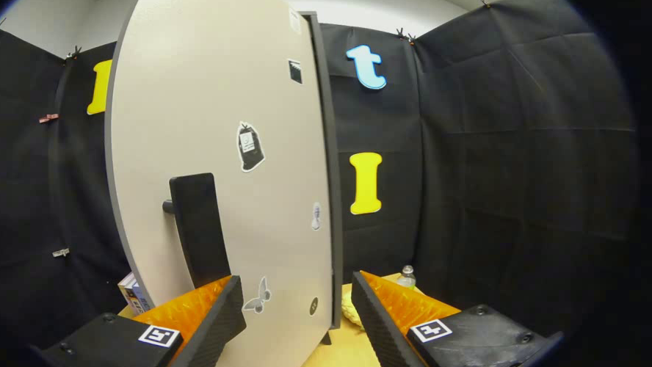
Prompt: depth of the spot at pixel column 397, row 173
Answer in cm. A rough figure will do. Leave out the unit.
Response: 106

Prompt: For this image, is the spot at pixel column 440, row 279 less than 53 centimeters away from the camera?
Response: no

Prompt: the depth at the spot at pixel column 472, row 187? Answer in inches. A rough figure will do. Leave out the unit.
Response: 34

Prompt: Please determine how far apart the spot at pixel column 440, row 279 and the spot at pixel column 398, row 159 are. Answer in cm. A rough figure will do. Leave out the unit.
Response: 69

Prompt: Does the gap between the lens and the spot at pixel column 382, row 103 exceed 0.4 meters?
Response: yes

